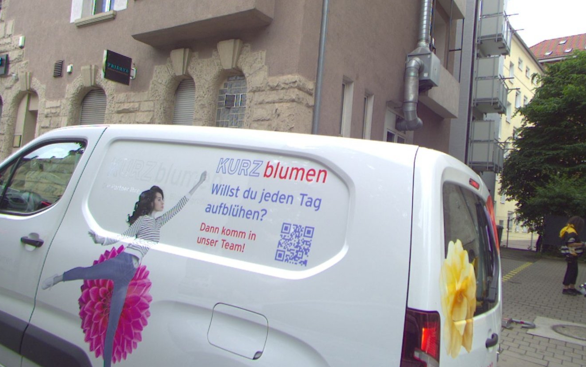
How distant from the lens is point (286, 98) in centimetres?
771

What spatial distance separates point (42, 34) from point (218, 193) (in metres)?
13.9

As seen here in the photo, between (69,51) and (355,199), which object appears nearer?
(355,199)

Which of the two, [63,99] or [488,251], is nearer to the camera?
[488,251]

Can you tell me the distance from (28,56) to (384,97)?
10763 millimetres

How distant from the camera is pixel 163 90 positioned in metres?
9.88

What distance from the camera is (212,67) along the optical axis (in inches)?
353

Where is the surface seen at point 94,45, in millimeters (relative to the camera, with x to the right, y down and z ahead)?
(-5107, -3418, 11693)

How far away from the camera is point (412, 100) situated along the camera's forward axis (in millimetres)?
10650

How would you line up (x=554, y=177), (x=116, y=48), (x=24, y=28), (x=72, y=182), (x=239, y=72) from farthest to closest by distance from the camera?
(x=554, y=177) > (x=24, y=28) > (x=116, y=48) > (x=239, y=72) > (x=72, y=182)

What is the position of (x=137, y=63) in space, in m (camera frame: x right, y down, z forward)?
(-3.62, -2.69, 10.51)

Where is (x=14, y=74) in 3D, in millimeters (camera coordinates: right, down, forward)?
(-8537, -3220, 14104)

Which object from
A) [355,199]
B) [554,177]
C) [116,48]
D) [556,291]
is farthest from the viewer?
[554,177]

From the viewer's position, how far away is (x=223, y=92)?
29.8 feet

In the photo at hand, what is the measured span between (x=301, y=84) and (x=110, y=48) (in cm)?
606

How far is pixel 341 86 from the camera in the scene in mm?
8754

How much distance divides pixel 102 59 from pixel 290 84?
618 cm

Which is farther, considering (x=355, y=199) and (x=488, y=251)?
(x=488, y=251)

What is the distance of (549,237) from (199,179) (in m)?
19.4

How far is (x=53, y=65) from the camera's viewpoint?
505 inches

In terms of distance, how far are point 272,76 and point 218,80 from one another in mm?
1520

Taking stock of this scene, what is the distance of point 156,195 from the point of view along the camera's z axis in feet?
7.34

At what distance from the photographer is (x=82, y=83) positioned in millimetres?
11820
